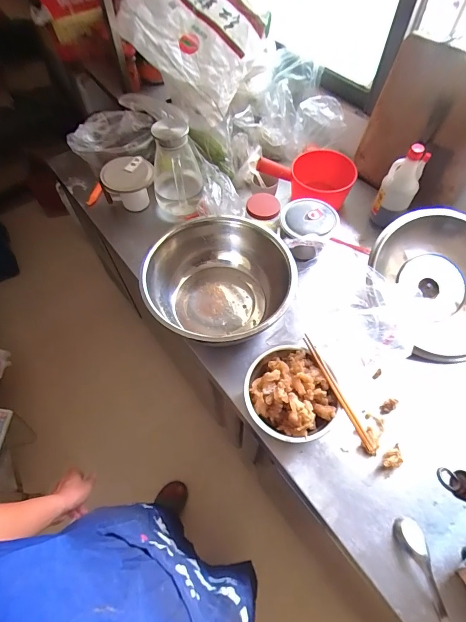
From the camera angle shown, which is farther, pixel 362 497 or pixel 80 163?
pixel 80 163

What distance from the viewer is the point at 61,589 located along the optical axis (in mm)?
286

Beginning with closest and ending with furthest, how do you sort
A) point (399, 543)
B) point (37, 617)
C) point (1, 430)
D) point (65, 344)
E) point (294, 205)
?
point (37, 617) < point (399, 543) < point (294, 205) < point (1, 430) < point (65, 344)

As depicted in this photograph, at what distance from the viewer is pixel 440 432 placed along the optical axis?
671mm

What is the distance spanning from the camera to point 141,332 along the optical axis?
1517mm

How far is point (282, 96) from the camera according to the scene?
988 millimetres

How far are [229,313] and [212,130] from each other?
582 mm

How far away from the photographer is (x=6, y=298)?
183.5 centimetres

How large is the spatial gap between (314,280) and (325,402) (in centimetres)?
33.1

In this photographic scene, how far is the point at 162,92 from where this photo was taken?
4.131 feet

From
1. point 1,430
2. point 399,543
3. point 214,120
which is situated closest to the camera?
point 399,543

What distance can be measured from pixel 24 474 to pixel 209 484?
2.439 feet

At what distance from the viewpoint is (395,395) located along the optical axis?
708 millimetres

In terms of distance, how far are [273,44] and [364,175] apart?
0.502 m

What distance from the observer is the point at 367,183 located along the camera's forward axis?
103.7cm

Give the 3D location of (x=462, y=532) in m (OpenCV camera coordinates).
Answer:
(0.403, 0.388, 0.589)

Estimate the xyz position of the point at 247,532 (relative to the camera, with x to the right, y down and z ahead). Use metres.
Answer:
(0.060, 0.944, 1.435)

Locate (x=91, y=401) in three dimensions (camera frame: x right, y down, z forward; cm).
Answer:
(-63.7, 40.8, 151.6)

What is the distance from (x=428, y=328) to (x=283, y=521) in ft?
3.509

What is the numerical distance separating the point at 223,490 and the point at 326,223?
4.041 feet

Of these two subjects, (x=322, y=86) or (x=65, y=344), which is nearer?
(x=322, y=86)

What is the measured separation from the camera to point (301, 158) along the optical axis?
94.6cm

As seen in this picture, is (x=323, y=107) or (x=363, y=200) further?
(x=363, y=200)
